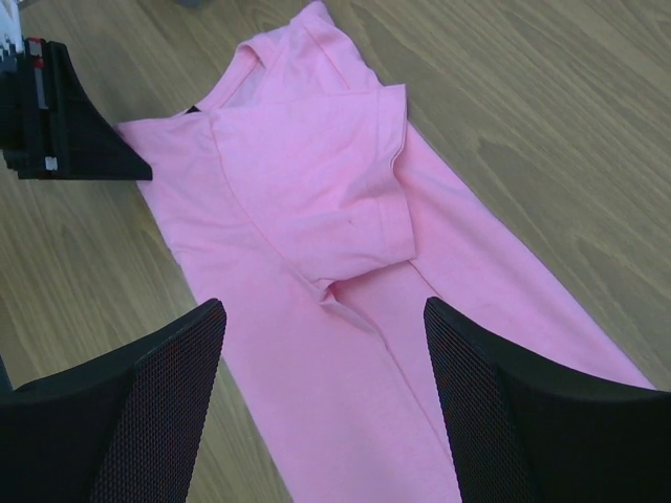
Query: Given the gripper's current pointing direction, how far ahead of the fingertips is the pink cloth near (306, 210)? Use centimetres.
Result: 17 centimetres.
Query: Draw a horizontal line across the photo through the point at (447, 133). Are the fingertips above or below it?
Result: Below.
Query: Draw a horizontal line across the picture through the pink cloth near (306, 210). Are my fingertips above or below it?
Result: Below.
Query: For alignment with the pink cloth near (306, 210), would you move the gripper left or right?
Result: Left.
